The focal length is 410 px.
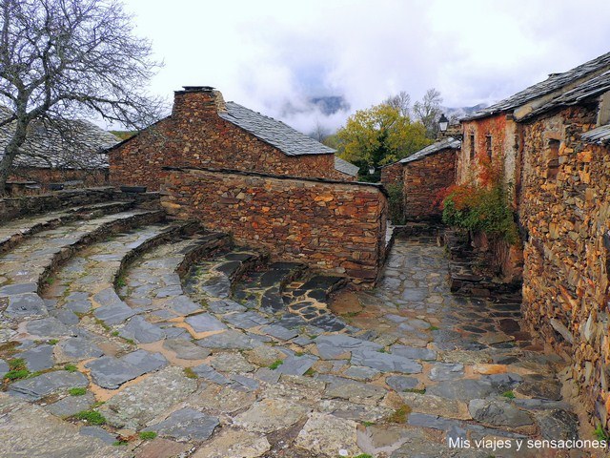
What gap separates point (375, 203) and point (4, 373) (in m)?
6.58

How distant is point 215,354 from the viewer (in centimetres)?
408

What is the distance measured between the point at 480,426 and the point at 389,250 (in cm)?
1049

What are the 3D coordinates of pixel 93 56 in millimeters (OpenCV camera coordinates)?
(-4942, -4028, 9578)

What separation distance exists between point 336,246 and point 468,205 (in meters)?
3.96

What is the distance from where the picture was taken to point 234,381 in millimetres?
3537

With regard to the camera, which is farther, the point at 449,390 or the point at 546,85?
the point at 546,85

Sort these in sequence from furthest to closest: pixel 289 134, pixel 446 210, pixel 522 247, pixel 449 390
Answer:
1. pixel 289 134
2. pixel 446 210
3. pixel 522 247
4. pixel 449 390

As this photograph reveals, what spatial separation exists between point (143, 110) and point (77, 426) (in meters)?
9.70

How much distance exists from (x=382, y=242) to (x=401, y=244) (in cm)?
531

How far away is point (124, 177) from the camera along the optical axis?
1476 cm

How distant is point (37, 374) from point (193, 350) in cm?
134

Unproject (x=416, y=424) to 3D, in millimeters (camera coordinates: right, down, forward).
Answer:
(809, 1420, 2980)

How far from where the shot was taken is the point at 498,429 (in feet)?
9.60

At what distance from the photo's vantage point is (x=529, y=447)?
2.68 metres

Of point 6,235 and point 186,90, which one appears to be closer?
point 6,235

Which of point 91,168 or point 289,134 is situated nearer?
point 91,168

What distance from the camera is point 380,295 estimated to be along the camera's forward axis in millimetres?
8508

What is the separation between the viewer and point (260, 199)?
907 cm

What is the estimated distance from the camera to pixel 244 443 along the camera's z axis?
8.55 feet

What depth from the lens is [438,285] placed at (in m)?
9.46

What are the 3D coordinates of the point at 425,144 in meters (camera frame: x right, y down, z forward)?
(9.88, -6.91, 33.53)

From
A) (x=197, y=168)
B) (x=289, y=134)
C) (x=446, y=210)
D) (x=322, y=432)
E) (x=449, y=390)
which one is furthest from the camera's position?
(x=289, y=134)
